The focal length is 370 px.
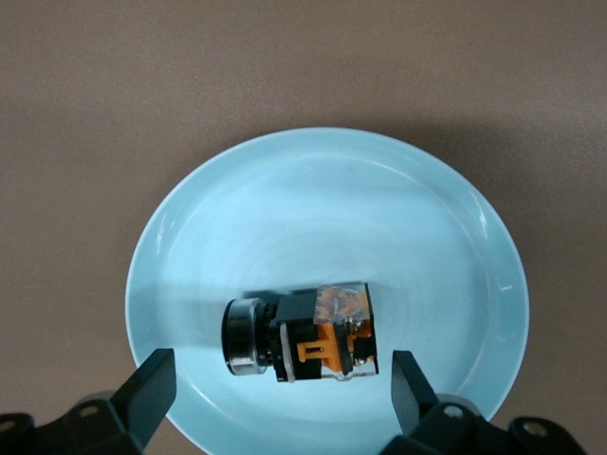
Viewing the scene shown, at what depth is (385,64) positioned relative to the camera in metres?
0.158

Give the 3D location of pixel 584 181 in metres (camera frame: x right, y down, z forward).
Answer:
(0.126, -0.023, 0.165)

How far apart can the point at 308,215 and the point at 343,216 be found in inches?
0.65

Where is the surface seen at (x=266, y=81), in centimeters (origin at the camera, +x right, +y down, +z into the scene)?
(-1.8, -6.6, 16.2)

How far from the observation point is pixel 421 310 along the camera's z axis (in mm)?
181

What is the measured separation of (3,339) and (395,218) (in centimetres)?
22.5

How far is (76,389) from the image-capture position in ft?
0.692

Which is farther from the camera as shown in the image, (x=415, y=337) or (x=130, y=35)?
(x=415, y=337)

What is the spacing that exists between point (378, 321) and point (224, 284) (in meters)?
0.080

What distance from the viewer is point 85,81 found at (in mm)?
167

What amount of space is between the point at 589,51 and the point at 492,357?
14.1 cm

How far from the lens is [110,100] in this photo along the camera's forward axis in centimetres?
16.9

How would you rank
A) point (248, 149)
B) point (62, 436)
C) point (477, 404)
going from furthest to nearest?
1. point (477, 404)
2. point (248, 149)
3. point (62, 436)

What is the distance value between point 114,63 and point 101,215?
0.072m

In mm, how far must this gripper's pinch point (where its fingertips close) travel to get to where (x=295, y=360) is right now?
11

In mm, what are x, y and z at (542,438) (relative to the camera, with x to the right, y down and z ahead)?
(59, 52, 92)

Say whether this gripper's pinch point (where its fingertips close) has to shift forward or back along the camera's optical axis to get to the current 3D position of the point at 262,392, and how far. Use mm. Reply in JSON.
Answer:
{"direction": "forward", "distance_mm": 36}

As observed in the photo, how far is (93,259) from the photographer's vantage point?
190 mm

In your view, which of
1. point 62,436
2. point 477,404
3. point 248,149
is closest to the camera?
point 62,436

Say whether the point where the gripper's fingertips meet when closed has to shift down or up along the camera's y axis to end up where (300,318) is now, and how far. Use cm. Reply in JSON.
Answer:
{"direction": "up", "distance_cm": 2.6}

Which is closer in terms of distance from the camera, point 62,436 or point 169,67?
point 62,436

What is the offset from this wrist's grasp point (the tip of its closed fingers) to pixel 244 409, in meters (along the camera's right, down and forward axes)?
(-0.024, 0.037, 0.039)

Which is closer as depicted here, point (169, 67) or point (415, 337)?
point (169, 67)

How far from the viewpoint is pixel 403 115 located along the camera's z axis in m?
0.163

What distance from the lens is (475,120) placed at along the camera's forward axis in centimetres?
16.2

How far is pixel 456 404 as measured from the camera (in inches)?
4.17

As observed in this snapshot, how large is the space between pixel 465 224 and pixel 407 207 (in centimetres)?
2.6
